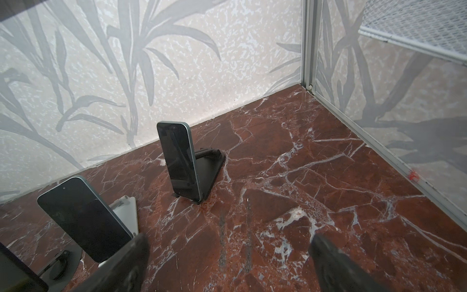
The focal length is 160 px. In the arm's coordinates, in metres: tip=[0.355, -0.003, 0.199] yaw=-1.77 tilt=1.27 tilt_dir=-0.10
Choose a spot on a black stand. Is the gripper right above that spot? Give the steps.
Black stand: at (210, 157)
Where the gripper would land: (268, 288)
Error right in the picture ≈ -0.096 m
Error up in the picture ≈ 0.234 m
Picture right, in the arm's axes = (cos(yaw), sin(yaw)) = (cos(-1.77), sin(-1.77)) = (-0.198, -0.980)
Picture up, in the arm's axes = (-sin(yaw), cos(yaw)) = (0.980, -0.198)
Move = error right * picture right + error up * picture up = -0.096 * (-0.198, -0.980) + 0.234 * (0.980, -0.198) = (0.248, 0.048) m
Target = tip + move = (0.355, -0.003) + (0.248, 0.048) = (0.603, 0.045) m
Distance to move = sqrt(0.248^2 + 0.048^2) = 0.253 m
Lined up (within 0.02 m)? 0.253 >= 0.02, so no
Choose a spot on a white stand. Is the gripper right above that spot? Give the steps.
White stand: at (124, 206)
Where the gripper would land: (268, 288)
Error right in the picture ≈ -0.300 m
Error up in the picture ≈ 0.149 m
Picture right, in the arm's axes = (cos(yaw), sin(yaw)) = (cos(-1.77), sin(-1.77)) = (-0.198, -0.980)
Picture up, in the arm's axes = (-sin(yaw), cos(yaw)) = (0.980, -0.198)
Move = error right * picture right + error up * picture up = -0.300 * (-0.198, -0.980) + 0.149 * (0.980, -0.198) = (0.205, 0.264) m
Target = tip + move = (0.355, -0.003) + (0.205, 0.264) = (0.560, 0.261) m
Distance to move = sqrt(0.205^2 + 0.264^2) = 0.334 m
Lined up (within 0.02 m)? 0.334 >= 0.02, so no
